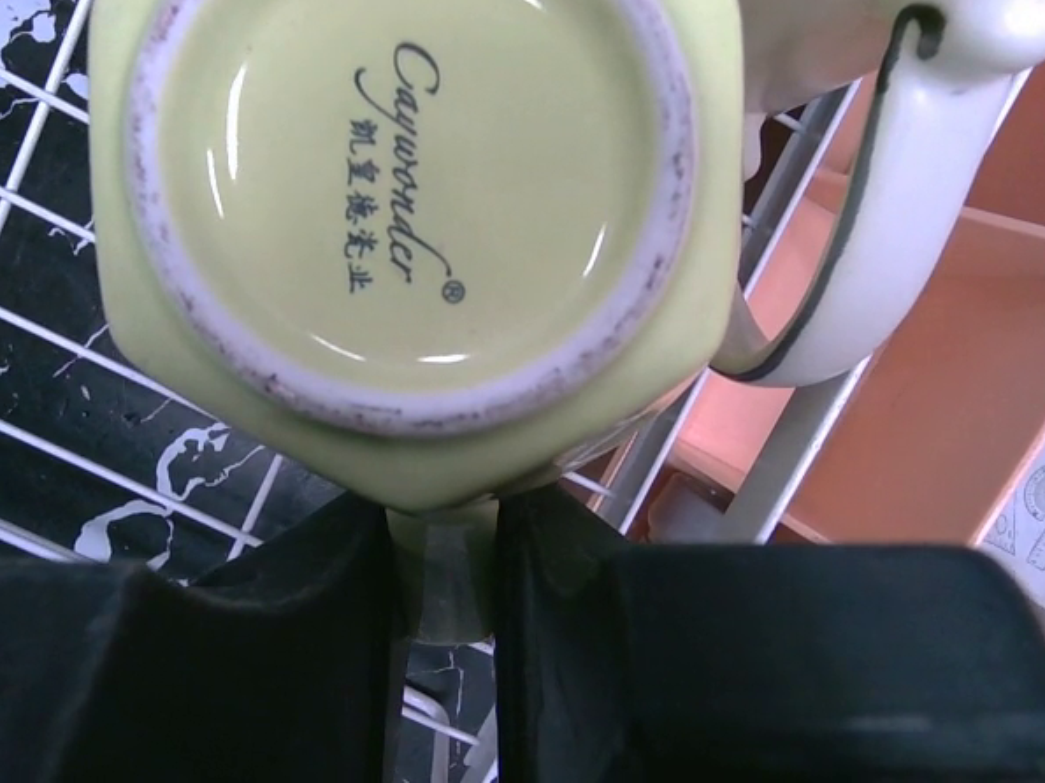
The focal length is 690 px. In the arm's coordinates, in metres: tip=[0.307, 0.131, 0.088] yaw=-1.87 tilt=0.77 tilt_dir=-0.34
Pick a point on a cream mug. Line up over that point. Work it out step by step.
Cream mug: at (418, 185)
Where the gripper would land: (459, 445)
Offset right in the picture ≈ -0.005 m
Offset up in the picture ≈ 0.043 m
Picture right, in the arm's axes = (cos(yaw), sin(yaw)) = (cos(-1.87), sin(-1.87)) = (-0.295, -0.956)
Picture up, in the arm's axes = (-sin(yaw), cos(yaw)) = (0.956, -0.295)
Move = offset right × picture right + offset up × picture up = -0.005 × (-0.295, -0.956) + 0.043 × (0.956, -0.295) = (0.043, -0.008) m
New position = tip + move = (0.307, 0.131) + (0.043, -0.008) = (0.350, 0.123) m
Distance to move = √(0.043² + (-0.008)²) = 0.044 m
Lined up before the move (within 0.02 m)? 0.044 ≥ 0.02, so no
